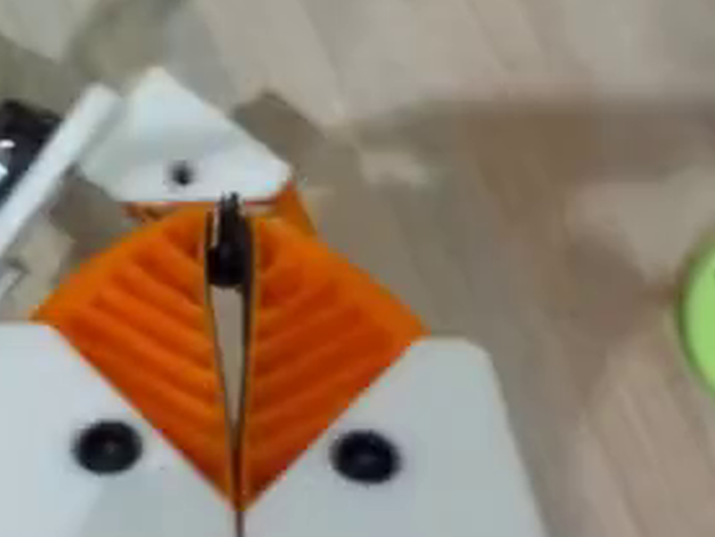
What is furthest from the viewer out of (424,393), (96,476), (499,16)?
(499,16)

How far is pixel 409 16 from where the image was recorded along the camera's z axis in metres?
0.433

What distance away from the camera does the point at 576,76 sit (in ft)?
1.419

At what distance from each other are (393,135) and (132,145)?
18.7cm

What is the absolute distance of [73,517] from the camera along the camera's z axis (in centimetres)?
12.2

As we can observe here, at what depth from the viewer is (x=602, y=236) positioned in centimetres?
44.2

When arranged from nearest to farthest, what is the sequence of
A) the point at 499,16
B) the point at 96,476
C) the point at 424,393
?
the point at 96,476, the point at 424,393, the point at 499,16

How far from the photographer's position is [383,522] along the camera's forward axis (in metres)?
0.126

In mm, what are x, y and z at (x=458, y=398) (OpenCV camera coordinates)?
(15, 20, 152)

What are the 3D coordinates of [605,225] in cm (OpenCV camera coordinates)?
(10.8, -2.0, 44.2)

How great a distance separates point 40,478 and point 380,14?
0.343 m

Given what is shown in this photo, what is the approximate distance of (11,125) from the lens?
0.261m

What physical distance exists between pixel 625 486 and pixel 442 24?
226 millimetres

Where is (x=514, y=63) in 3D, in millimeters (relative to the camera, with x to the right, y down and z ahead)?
(70, -93, 433)

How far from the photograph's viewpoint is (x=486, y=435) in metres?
0.144

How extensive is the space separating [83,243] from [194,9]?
0.129m

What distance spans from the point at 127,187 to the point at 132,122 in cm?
2.0

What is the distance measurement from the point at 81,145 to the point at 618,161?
0.260m

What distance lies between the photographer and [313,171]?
447 mm

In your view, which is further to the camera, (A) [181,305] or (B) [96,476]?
(A) [181,305]

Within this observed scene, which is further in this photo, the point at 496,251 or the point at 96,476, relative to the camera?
the point at 496,251

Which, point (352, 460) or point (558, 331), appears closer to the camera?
point (352, 460)

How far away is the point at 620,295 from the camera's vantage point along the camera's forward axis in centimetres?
44.6
